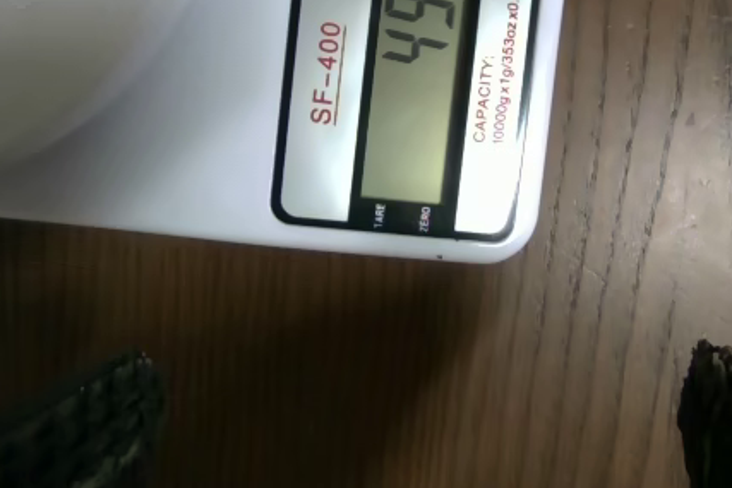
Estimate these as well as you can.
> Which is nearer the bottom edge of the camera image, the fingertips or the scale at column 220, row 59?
The fingertips.
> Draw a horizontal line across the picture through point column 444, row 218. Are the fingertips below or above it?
Below.
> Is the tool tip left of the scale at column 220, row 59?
Nope.
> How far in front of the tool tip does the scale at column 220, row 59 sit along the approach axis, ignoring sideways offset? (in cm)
About 4.9 cm.
